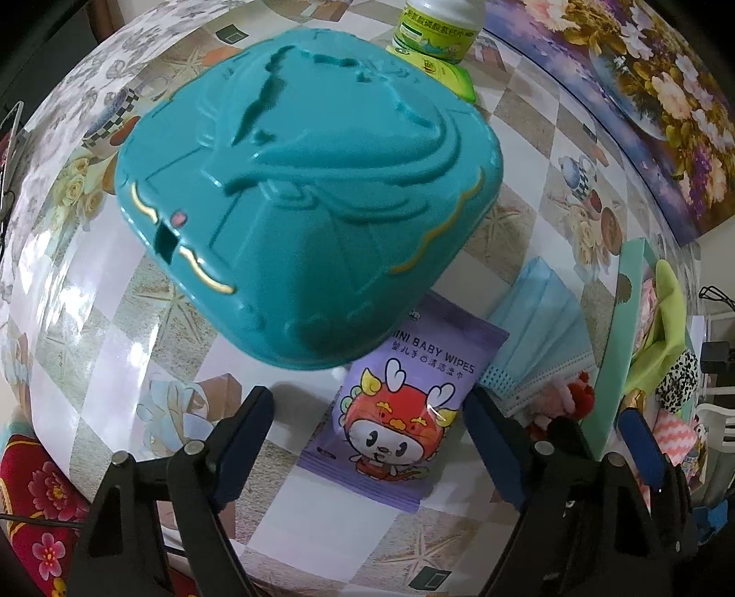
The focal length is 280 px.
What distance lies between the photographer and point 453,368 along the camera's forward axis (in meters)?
0.111

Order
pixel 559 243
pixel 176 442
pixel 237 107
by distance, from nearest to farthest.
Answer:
1. pixel 237 107
2. pixel 176 442
3. pixel 559 243

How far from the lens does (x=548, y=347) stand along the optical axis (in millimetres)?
125

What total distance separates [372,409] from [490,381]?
55 mm

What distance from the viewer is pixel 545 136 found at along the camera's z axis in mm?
176

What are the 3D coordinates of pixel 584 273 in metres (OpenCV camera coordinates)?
(0.164, -0.032, 0.165)

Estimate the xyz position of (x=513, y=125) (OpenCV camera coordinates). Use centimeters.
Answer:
(12.0, -15.6, 16.8)

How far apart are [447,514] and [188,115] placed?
7.79 inches

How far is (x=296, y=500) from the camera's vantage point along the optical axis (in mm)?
115

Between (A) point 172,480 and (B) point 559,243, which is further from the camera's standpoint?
(B) point 559,243

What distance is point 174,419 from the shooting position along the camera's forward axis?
0.109 meters

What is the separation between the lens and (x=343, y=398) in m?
0.115

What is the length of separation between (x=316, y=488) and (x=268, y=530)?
39mm

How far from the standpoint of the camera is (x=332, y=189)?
0.143 feet

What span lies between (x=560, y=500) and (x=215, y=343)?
142mm

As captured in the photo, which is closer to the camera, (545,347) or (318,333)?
(318,333)

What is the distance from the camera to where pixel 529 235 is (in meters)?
0.157

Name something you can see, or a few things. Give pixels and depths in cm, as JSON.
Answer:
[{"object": "teal box", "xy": [303, 193], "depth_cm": 4.3}]
